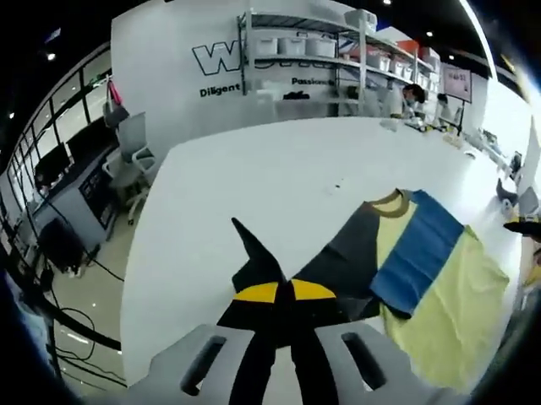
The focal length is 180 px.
Input: What's the z-distance of the point at (396, 170) from the camera? Tell me briefly.
Output: The point at (396, 170) is at a depth of 44.4 centimeters.
Input: From where this photo was taken, how far away is the point at (207, 313)? Tell me briefly.
Output: The point at (207, 313) sits 19.8 centimeters from the camera.
Input: how far away is the point at (207, 175) from the camera in this shot
Answer in a sentence.
Output: From where the picture was taken, the point at (207, 175) is about 47.9 centimeters away.
Input: So which is further, the point at (191, 228) or the point at (396, 98)? Answer in a sentence.
Output: Measured from the camera, the farther of the point at (191, 228) and the point at (396, 98) is the point at (396, 98).
Input: In the actual world, the point at (396, 170) is how far from the point at (396, 98)? Answer in a sentence.
Output: The distance from the point at (396, 170) to the point at (396, 98) is 154.1 centimeters.
